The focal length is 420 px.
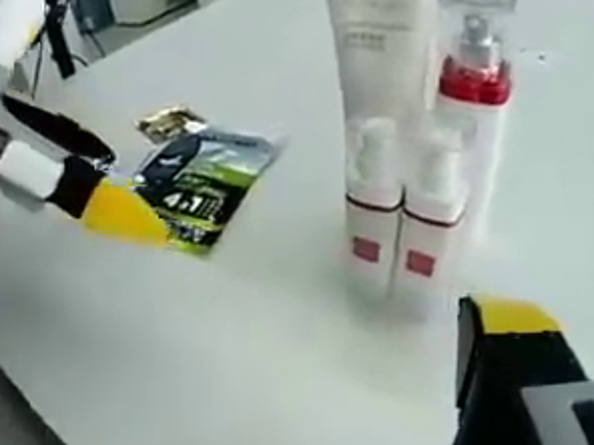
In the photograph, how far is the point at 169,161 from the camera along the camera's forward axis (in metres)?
0.39

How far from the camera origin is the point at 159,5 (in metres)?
3.29

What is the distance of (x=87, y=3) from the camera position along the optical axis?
312.3 centimetres

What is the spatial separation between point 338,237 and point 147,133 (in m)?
0.27

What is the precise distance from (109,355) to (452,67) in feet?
0.84

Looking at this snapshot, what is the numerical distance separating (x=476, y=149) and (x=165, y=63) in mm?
547

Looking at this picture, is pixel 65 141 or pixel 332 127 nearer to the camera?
pixel 65 141

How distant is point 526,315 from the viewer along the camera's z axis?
0.314 feet

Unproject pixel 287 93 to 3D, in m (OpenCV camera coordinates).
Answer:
(-0.009, -0.150, 0.476)

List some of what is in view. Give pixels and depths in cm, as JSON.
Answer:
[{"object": "dark green sachet", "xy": [207, 181], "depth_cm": 36.5}, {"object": "tall white tube", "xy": [380, 53], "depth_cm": 20.1}, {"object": "red pump", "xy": [470, 113], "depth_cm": 19.0}]

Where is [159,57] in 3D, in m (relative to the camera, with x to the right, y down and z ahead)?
(-0.226, -0.272, 0.635)

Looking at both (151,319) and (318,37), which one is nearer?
(151,319)

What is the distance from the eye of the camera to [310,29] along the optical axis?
64.6cm

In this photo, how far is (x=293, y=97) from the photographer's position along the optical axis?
46.8 cm

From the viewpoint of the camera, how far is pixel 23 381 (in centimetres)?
22.0

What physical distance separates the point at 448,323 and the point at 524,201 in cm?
12.9

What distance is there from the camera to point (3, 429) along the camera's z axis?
0.19 metres

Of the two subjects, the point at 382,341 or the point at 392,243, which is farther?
the point at 382,341
